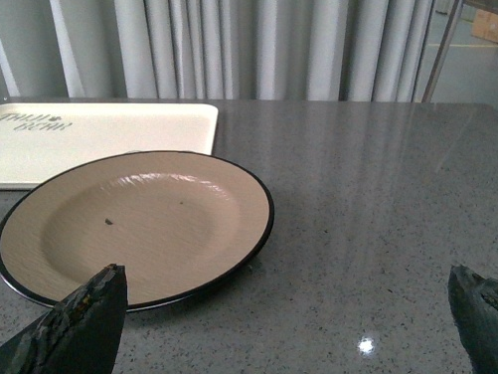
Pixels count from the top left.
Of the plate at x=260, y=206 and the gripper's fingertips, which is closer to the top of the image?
the plate at x=260, y=206
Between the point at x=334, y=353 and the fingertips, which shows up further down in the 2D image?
the point at x=334, y=353
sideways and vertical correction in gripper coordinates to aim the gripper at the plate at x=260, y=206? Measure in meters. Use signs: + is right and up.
0.003, -0.116
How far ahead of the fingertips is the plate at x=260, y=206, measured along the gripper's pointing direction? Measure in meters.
0.213
